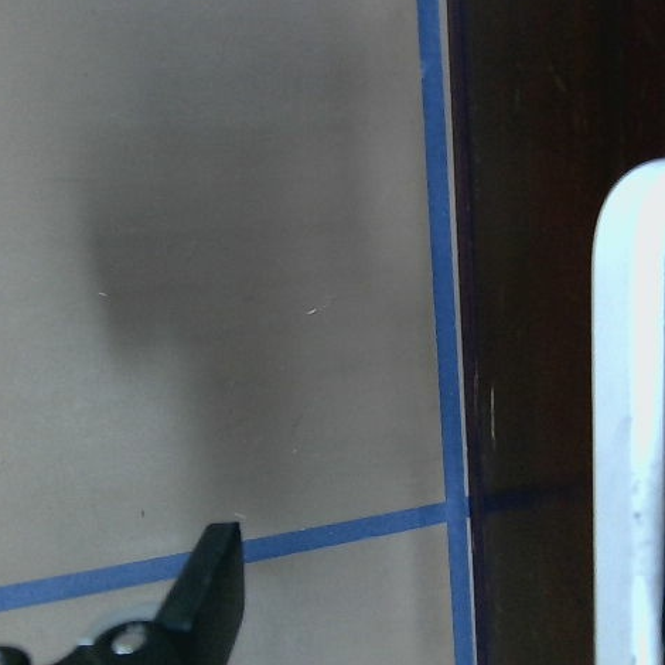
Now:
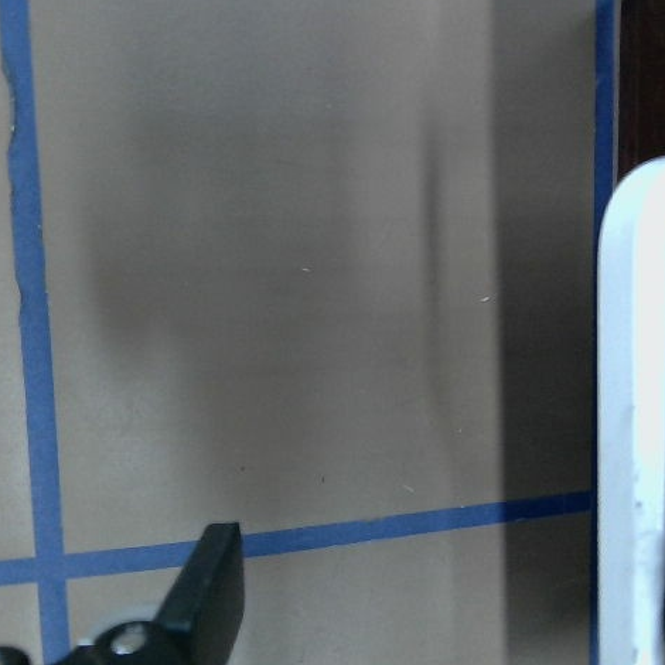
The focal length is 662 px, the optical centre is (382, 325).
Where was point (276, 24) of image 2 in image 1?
[45, 28]
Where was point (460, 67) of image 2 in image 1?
[265, 63]
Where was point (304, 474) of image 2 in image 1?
[124, 507]
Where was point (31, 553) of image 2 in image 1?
out of view
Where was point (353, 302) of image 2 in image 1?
[162, 323]
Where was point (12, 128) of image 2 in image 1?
out of view
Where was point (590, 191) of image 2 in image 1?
[424, 191]
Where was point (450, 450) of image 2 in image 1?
[286, 471]
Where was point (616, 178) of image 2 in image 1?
[452, 174]
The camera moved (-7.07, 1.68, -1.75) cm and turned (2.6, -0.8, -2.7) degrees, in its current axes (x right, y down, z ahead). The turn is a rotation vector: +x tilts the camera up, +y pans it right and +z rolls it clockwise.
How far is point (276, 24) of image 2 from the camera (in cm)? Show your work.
In image 1: (45, 28)
Lens distortion: small
Corrected for the turn = (45, 28) rotated by (-2.6, 0.8, 2.7) degrees = (76, 50)
Shift in x = 76 - 276 = -200 px
Pixels from centre = 76 - 382 = -306 px
Depth = (focal length * move right - pixels from centre * move ahead) / shift = (662 * (-7.07) - (-306) * (-1.75)) / (-200) = (-4680.34 - 535.5) / (-200) = -5215.84 / (-200) = 26.1 cm
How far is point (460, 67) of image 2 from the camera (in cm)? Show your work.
In image 1: (265, 63)
Lens distortion: small
Corrected for the turn = (265, 63) rotated by (-2.6, 0.8, 2.7) degrees = (288, 93)
Shift in x = 288 - 460 = -172 px
Pixels from centre = 288 - 382 = -94 px
Depth = (focal length * move right - pixels from centre * move ahead) / shift = (662 * (-7.07) - (-94) * (-1.75)) / (-172) = (-4680.34 - 164.5) / (-172) = -4844.84 / (-172) = 28.2 cm
